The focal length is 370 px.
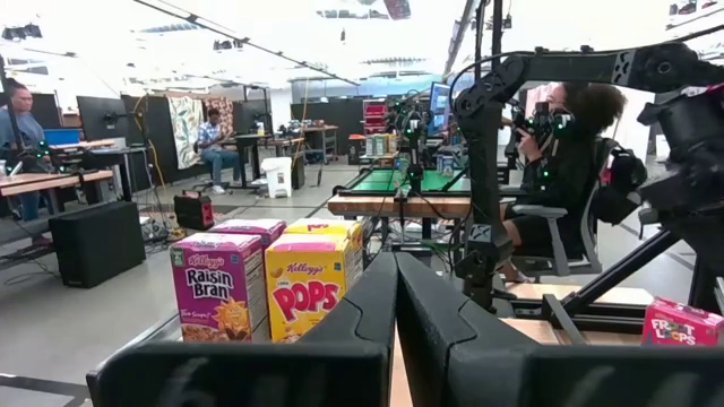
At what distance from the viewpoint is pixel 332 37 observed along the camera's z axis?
4893 millimetres

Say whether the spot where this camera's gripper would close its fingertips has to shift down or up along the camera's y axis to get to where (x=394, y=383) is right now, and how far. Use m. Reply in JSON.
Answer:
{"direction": "down", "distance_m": 0.141}

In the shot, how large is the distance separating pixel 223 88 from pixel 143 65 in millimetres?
1088

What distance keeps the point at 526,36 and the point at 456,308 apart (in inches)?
213.19

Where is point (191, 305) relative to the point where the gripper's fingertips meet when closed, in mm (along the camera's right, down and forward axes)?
(-174, 75, 236)

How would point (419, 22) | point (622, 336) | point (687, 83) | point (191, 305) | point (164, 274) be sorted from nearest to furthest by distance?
point (191, 305) < point (687, 83) < point (622, 336) < point (164, 274) < point (419, 22)

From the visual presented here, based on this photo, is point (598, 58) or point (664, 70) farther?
point (598, 58)

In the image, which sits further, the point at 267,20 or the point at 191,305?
the point at 267,20

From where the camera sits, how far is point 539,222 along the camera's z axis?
5.284ft

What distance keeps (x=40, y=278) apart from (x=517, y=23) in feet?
18.724

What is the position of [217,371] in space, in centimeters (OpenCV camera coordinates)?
(-1.4, 1.6, 3.5)

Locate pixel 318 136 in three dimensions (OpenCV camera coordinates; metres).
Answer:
(-0.663, -1.006, 5.258)

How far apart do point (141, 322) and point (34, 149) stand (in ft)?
7.486

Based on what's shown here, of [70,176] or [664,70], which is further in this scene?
[70,176]

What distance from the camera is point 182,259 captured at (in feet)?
1.103

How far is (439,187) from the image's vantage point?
1797 millimetres

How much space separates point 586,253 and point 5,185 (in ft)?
12.823

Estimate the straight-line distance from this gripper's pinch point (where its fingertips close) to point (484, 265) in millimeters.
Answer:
584

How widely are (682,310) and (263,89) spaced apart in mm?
5197

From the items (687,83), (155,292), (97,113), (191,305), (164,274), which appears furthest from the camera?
(97,113)

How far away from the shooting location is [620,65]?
18.52 inches

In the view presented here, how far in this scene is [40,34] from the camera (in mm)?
4348

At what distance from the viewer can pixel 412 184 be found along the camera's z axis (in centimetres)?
178.6

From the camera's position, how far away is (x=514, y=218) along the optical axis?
169.4cm

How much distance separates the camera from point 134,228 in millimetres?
3273

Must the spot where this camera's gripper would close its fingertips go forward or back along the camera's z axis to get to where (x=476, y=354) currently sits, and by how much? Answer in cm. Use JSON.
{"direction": "back", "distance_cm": 5.9}

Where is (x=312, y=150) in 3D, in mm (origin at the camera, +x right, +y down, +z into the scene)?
(-740, -791, 5229)
